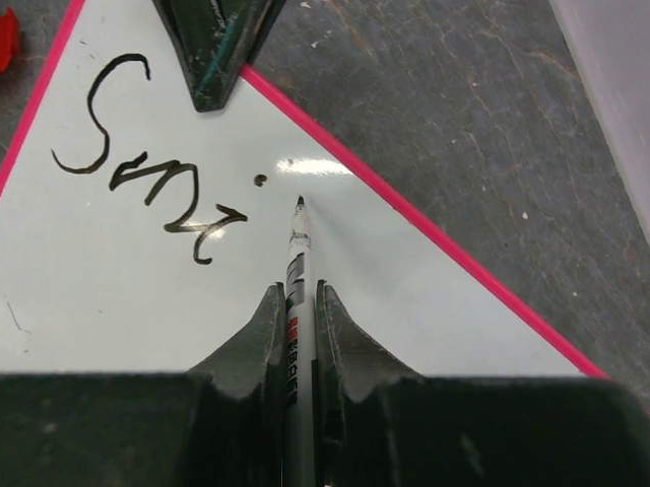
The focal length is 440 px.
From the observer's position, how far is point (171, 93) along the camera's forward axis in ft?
0.654

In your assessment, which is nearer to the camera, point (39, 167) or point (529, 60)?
point (39, 167)

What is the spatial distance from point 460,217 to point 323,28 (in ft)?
0.802

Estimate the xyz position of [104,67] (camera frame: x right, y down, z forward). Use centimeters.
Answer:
(-10.4, -8.3, 20.1)

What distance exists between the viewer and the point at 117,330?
0.250 metres

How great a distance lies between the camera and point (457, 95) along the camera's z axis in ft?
1.599

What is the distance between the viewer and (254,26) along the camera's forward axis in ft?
0.582

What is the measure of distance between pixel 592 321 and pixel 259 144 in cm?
43.5

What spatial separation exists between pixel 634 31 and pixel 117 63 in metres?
0.565

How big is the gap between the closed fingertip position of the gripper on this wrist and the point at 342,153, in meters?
0.073

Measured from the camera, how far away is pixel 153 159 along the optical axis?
0.212 metres

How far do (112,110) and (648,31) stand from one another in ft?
1.865

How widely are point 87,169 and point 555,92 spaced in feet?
1.691

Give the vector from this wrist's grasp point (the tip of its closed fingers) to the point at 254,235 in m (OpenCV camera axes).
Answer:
(-0.028, -0.021, 0.066)

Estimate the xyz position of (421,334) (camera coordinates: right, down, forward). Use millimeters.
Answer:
(47, 44, 215)

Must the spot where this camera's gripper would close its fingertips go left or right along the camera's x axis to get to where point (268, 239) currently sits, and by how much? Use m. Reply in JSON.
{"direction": "left", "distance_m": 0.021}

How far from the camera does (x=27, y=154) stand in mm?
224

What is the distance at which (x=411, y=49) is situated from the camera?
0.485 metres

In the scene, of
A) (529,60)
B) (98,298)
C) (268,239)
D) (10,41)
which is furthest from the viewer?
(529,60)

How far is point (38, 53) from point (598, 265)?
60.0 cm

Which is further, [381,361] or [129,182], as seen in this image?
[129,182]

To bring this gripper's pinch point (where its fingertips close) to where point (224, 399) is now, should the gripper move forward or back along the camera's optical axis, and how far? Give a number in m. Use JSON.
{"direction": "back", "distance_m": 0.110}

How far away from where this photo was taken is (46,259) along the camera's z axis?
0.244 m

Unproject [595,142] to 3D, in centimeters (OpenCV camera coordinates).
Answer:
(31.8, -11.9, 52.5)

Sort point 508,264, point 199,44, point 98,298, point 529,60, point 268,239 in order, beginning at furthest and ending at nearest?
1. point 529,60
2. point 508,264
3. point 98,298
4. point 268,239
5. point 199,44

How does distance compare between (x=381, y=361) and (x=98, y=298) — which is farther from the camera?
(x=98, y=298)

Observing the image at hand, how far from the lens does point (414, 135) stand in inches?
18.24
